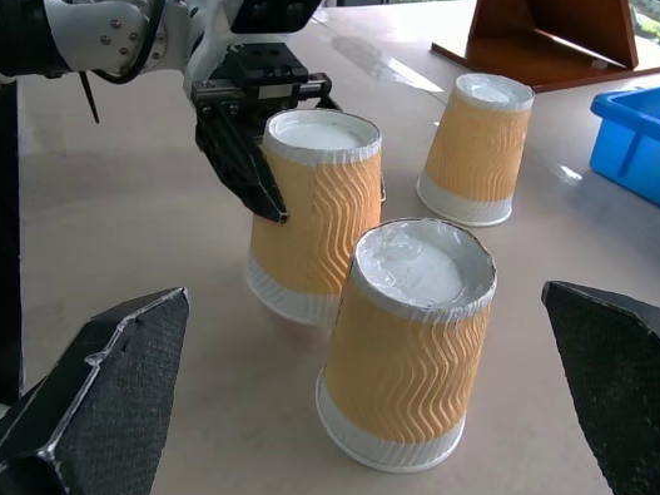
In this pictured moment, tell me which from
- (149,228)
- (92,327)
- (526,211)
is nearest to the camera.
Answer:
(92,327)

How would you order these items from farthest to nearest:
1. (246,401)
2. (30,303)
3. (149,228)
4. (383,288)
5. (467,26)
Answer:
(467,26) → (149,228) → (30,303) → (246,401) → (383,288)

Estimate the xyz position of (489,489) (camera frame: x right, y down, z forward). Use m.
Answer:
(0.065, 0.100, 0.205)

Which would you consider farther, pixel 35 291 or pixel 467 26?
pixel 467 26

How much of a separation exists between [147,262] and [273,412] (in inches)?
5.09

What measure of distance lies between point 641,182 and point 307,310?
315 millimetres

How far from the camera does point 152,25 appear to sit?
0.29m

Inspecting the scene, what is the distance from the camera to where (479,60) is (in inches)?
24.14

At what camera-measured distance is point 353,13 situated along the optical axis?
2.550 feet

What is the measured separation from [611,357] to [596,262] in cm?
29.0

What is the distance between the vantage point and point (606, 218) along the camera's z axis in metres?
0.38

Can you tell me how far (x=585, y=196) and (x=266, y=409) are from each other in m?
0.32

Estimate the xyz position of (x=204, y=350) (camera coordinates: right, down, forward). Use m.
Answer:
(-0.063, 0.052, 0.248)

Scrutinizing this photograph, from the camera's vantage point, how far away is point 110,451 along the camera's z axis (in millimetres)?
67

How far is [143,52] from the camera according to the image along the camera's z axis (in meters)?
0.30

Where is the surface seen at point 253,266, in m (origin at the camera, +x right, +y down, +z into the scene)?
(-0.040, 0.010, 0.255)

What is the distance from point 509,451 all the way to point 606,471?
15.1cm

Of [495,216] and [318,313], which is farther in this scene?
[495,216]

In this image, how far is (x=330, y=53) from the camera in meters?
0.63

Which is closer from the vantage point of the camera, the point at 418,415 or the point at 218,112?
the point at 418,415

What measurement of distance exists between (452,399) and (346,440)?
5.3 centimetres

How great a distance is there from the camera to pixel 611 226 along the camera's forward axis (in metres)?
0.37

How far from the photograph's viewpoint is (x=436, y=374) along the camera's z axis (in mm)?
173
